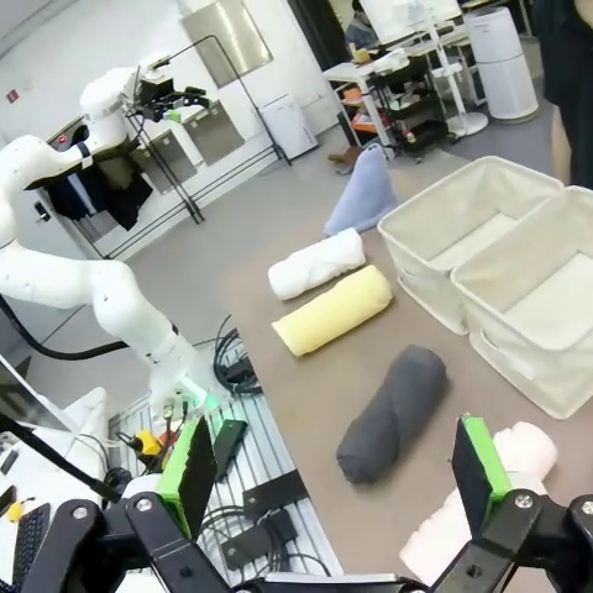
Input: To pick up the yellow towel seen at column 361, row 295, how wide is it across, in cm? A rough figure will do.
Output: I'd say 8 centimetres.
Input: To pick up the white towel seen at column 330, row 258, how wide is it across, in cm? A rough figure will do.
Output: I'd say 8 centimetres.
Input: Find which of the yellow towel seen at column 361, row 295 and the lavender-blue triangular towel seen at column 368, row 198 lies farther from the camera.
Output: Probably the lavender-blue triangular towel.
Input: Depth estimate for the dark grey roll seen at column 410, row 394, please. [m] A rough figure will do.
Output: Looks like 0.59 metres.
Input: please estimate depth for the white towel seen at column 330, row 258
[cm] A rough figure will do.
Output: That's 93 centimetres.
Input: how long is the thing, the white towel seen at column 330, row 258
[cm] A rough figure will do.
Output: About 21 centimetres, I think.
